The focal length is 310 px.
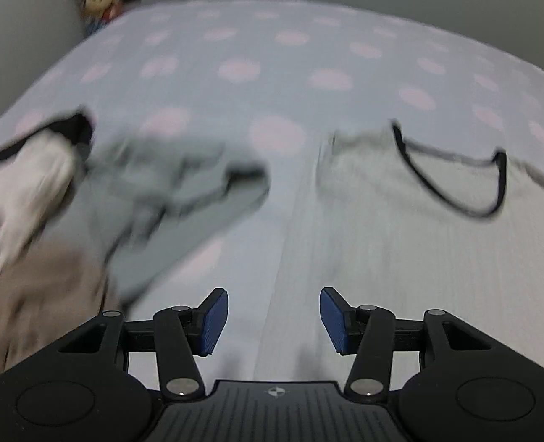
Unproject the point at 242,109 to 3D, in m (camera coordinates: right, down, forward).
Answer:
(-0.038, -0.141, 0.379)

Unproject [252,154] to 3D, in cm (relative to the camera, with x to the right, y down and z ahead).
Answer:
(-2.1, -7.1, 33.0)

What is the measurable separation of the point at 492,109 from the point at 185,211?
0.529 m

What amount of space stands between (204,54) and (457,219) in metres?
0.472

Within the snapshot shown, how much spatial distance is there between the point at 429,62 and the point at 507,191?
1.134 ft

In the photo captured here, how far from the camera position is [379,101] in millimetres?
405

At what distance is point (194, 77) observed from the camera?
1.420 ft

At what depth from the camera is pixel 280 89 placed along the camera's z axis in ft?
1.349

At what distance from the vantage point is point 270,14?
63.0cm

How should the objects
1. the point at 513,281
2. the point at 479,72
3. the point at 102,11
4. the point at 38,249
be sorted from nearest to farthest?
the point at 38,249 < the point at 513,281 < the point at 479,72 < the point at 102,11

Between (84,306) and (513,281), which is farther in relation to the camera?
(513,281)

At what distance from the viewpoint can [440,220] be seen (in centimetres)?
28.5

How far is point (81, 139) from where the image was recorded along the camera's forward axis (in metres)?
0.322

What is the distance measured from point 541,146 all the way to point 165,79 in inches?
25.53

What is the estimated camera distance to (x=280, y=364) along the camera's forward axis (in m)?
0.210

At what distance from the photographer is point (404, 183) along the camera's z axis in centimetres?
31.2

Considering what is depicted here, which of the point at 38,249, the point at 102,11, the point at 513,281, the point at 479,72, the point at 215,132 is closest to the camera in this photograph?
the point at 38,249

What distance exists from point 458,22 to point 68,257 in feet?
5.342

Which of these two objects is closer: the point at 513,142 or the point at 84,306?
the point at 84,306

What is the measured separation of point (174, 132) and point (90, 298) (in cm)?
22.5

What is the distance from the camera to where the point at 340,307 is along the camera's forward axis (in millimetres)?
109

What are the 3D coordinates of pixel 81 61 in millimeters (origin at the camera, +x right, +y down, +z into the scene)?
(-408, -338, 513)

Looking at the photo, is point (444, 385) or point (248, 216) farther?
point (248, 216)
